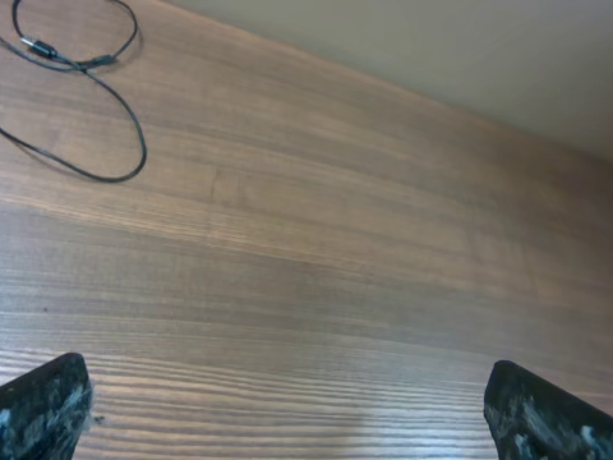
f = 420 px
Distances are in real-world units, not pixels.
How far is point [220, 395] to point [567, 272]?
23 in
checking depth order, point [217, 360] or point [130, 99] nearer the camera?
point [217, 360]
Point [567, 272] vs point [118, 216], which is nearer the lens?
point [118, 216]
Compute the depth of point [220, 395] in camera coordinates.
14 in
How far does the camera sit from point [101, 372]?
13 in
